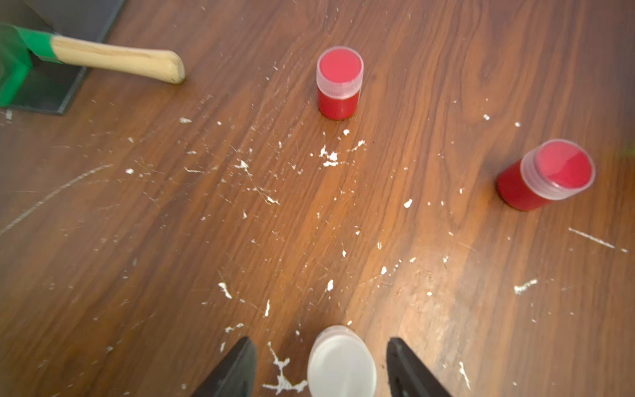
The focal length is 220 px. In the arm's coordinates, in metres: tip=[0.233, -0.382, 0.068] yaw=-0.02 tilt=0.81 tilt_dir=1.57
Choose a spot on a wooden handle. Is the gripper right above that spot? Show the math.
Wooden handle: pixel (155, 64)
Spot straight below the gripper: (319, 333)
Error right in the picture ≈ -0.135 m
Error up in the picture ≈ 0.190 m
Picture right, in the arm's axes = (cos(yaw), sin(yaw)) = (cos(-0.02), sin(-0.02)) = (1.000, -0.020)
Picture up, in the arm's axes = (-sin(yaw), cos(yaw)) = (0.020, 1.000)
Move = error right × picture right + error up × picture up = -0.135 × (1.000, -0.020) + 0.190 × (0.020, 1.000) = (-0.131, 0.193) m
New position = tip + move = (0.233, -0.382) + (-0.131, 0.193) = (0.102, -0.189) m
Distance to move = √((-0.131)² + 0.193²) = 0.233 m
Lined up (within 0.02 m)? 0.233 ≥ 0.02, so no
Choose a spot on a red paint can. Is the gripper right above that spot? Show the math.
Red paint can: pixel (554, 171)
Spot straight below the gripper: (319, 333)
Error right in the picture ≈ 0.143 m
Error up in the picture ≈ 0.084 m
Picture right, in the arm's axes = (cos(yaw), sin(yaw)) = (cos(-0.02), sin(-0.02)) = (1.000, -0.020)
Picture up, in the arm's axes = (-sin(yaw), cos(yaw)) = (0.020, 1.000)
Move = error right × picture right + error up × picture up = 0.143 × (1.000, -0.020) + 0.084 × (0.020, 1.000) = (0.145, 0.081) m
New position = tip + move = (0.233, -0.382) + (0.145, 0.081) = (0.378, -0.301) m
Distance to move = √(0.145² + 0.081²) = 0.166 m
Lined up (within 0.02 m)? 0.166 ≥ 0.02, so no
